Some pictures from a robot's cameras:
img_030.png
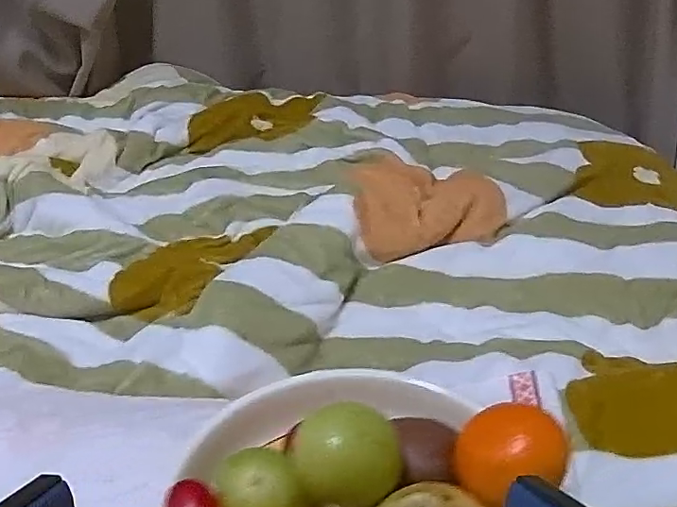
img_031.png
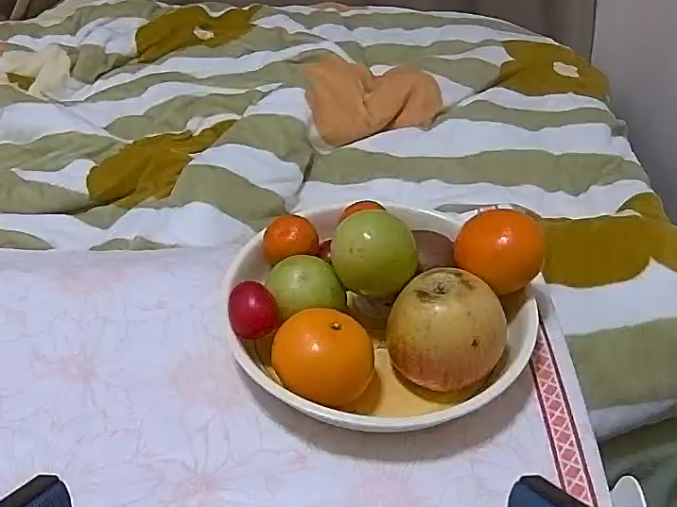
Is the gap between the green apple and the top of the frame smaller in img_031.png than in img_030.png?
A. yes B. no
A
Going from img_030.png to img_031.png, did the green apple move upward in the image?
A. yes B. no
A
